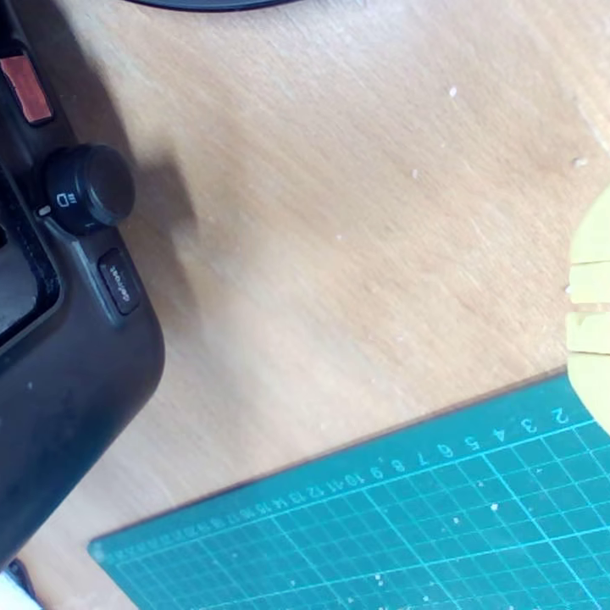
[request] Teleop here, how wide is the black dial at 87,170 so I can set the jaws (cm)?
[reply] That'd be about 4.3 cm.
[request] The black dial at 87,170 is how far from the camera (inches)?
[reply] Somewhere near 11.7 in.
